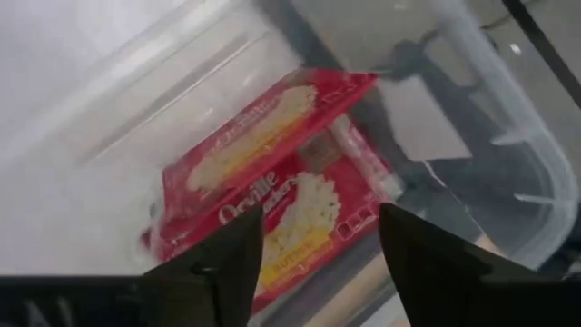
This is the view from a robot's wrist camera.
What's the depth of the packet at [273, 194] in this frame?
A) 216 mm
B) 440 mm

A

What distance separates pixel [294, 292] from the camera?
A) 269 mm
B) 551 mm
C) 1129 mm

A

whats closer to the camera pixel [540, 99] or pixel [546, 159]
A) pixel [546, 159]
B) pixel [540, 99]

A

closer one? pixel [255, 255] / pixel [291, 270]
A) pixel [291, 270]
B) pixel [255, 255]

B

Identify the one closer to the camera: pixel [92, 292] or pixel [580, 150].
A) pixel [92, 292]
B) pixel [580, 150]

A

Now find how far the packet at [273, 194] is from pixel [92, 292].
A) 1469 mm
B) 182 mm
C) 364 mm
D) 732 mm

B

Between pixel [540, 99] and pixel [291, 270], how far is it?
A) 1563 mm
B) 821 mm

A

